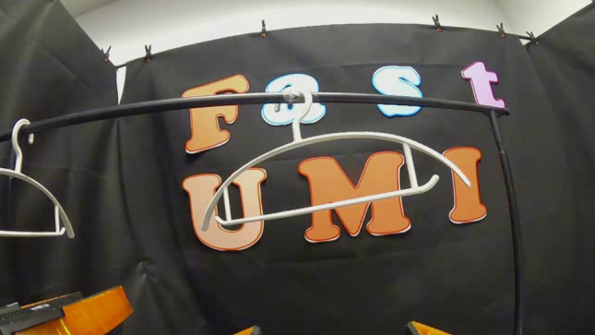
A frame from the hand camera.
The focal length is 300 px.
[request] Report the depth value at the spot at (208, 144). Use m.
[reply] 1.093 m
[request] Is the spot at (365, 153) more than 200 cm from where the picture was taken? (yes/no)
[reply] no
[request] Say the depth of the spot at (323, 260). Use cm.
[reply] 94.0 cm
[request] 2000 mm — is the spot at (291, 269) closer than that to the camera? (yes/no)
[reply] yes
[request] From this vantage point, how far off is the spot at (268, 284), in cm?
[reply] 92.9 cm
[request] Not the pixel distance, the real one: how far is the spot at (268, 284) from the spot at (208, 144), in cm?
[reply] 62.1 cm
